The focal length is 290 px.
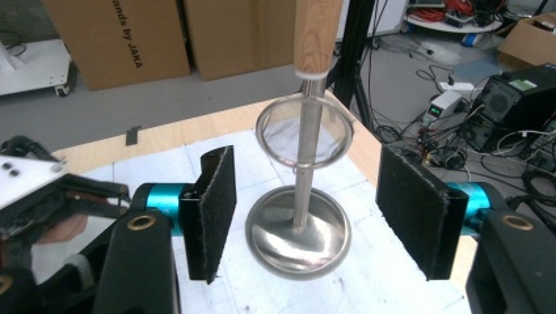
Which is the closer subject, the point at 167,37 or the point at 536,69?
the point at 536,69

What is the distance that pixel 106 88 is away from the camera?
1.750m

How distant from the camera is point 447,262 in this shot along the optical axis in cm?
7.7

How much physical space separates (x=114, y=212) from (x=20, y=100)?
2.008 m

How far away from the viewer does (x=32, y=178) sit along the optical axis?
21.1 centimetres

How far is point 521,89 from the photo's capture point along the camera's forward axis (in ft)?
3.977

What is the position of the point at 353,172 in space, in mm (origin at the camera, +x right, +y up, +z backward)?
(128, -26, -483)

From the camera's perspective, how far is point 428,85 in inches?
75.13

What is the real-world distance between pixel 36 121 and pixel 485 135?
236.4cm

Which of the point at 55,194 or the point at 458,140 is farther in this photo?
the point at 458,140

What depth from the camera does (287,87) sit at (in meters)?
1.850

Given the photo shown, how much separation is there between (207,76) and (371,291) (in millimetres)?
1748

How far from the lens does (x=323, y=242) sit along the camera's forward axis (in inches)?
15.17

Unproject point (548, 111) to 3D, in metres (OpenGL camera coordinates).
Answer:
(1.257, 0.208, -1.314)

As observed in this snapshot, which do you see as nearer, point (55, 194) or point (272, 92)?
point (55, 194)

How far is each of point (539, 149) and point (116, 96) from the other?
2.280m

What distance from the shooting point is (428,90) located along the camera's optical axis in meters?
1.867
